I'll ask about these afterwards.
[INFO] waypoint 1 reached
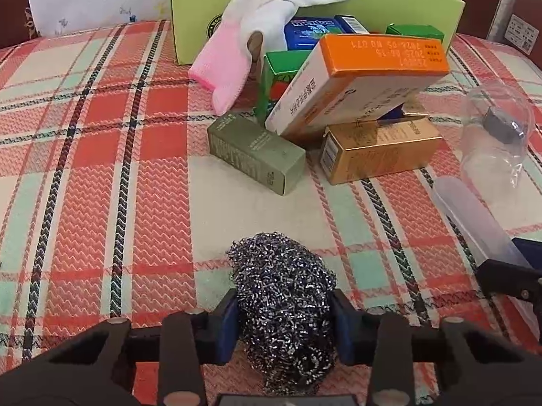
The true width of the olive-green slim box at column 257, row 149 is 1.2 inches.
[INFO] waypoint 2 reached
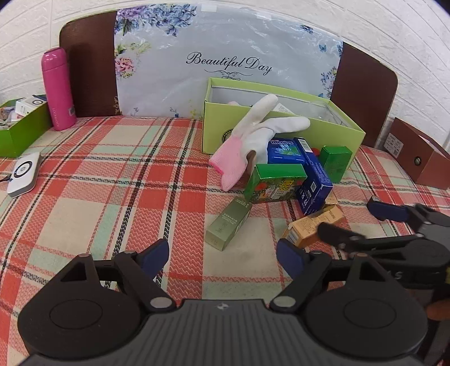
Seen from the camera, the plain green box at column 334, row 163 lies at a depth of 11.4 inches.
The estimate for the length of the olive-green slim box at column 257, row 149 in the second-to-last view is 2.6 inches.
